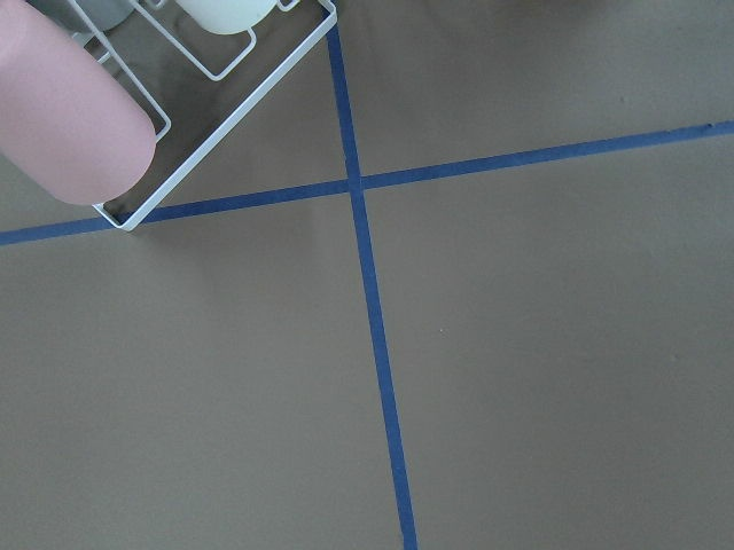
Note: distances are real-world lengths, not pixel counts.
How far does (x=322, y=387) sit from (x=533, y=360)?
0.152 meters

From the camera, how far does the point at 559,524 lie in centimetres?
37.1

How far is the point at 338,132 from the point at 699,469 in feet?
1.153

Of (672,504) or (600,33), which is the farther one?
(600,33)

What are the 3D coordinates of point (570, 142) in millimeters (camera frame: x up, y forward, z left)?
(100, 392, -149)

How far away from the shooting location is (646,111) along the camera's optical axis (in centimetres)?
39.2

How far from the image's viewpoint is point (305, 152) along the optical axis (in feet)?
1.293

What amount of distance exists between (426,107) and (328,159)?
0.082 metres

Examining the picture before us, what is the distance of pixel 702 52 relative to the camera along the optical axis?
0.395 meters

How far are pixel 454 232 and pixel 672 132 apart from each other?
0.177m

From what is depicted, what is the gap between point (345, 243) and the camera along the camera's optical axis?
0.388 metres

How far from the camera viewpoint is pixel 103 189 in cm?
31.6

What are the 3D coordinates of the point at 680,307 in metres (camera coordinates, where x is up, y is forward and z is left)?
(-0.021, 0.381, -0.224)

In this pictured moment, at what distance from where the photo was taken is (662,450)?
374mm

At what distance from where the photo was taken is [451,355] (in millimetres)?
381

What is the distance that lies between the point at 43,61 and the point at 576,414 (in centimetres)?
38.5

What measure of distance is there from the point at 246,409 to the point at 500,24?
340mm

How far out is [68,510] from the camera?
37.6cm

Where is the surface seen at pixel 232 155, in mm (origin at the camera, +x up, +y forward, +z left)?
(91, 395, 100)
